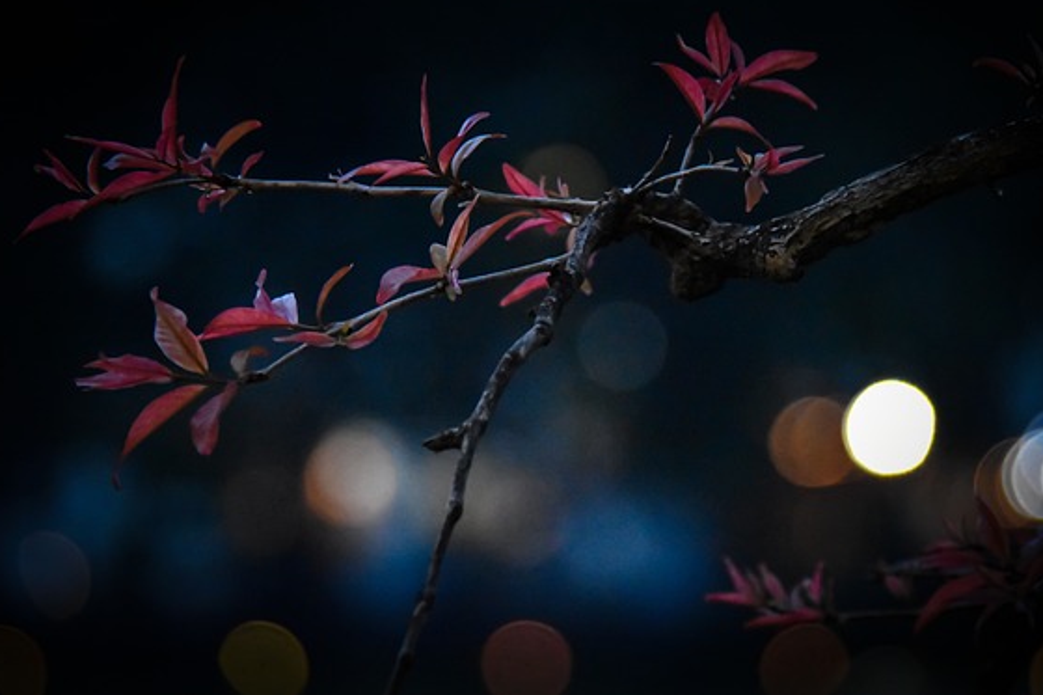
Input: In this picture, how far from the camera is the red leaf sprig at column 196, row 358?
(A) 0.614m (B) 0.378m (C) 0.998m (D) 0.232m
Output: B
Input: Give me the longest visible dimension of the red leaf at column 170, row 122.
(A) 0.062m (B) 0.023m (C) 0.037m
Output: C
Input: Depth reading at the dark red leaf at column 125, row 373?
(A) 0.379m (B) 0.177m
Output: A
